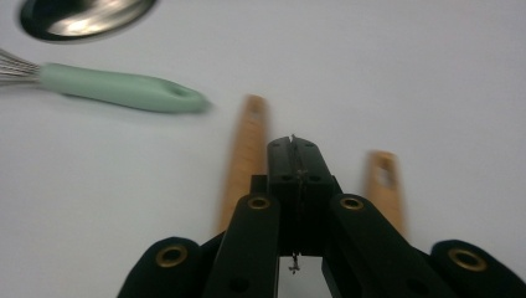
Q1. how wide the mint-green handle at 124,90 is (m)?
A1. 0.024m.

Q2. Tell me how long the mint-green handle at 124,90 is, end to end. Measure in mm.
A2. 129mm.

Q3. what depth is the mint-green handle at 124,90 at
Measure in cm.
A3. 19.6cm.

